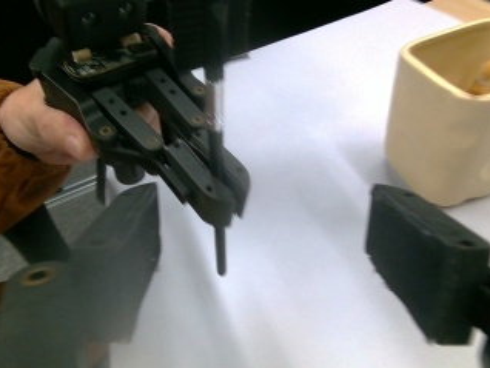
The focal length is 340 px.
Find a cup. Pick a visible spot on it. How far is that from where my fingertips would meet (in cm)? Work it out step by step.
Where the fingertips would meet: pixel (260, 203), depth ≈ 11.2 cm
Cup: pixel (475, 99), depth ≈ 19.0 cm
Forward = object depth − fingertip depth = 19.0 − 11.2 = 7.8 cm
Right of the fingertips ≈ 12.9 cm
Down from the fingertips ≈ -5.5 cm
Straight-line distance = √(forward² + right² + down²) = √(7.8² + 12.9² + (-5.5)²) = 16.0 cm
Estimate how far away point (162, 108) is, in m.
0.182
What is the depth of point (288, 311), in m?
0.242
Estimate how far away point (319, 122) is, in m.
0.369
